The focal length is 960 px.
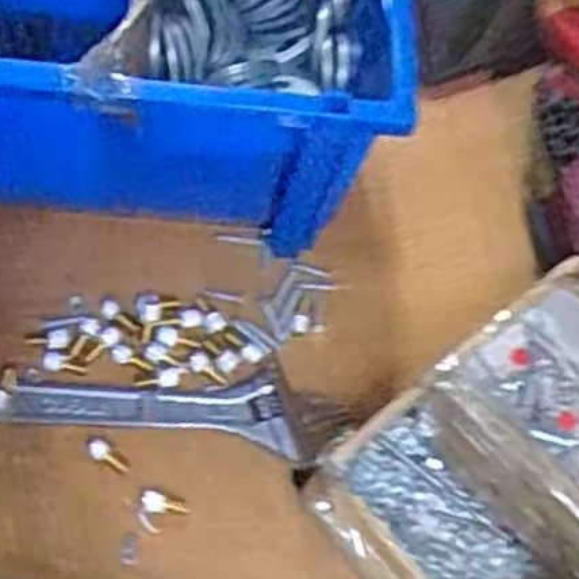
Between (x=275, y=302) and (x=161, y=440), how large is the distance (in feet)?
0.387

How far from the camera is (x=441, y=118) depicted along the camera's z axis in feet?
2.400

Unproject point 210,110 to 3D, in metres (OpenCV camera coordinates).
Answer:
(-0.042, -0.093, 0.498)

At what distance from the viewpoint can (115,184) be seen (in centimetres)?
57.0

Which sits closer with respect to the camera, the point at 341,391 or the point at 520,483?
the point at 520,483

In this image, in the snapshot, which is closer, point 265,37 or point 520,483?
point 520,483

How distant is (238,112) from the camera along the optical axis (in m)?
0.499

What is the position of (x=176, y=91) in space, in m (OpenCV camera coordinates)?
(-0.058, -0.102, 0.489)

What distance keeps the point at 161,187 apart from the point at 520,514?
291 millimetres

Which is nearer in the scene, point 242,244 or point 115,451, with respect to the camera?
point 115,451

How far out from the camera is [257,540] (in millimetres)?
575

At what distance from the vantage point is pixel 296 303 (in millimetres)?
640

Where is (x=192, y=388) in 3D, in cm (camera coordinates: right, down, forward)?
(-6.2, 6.3, 60.5)

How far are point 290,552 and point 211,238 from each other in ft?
0.698

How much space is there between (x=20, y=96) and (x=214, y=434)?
9.42 inches

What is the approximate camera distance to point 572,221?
2.098 feet

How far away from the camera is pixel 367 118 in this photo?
1.673 feet

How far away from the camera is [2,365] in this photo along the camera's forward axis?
1.935 ft

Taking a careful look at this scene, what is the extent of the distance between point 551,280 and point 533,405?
0.308 ft

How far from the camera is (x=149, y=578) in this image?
563 mm

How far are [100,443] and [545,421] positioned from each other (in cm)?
28.8
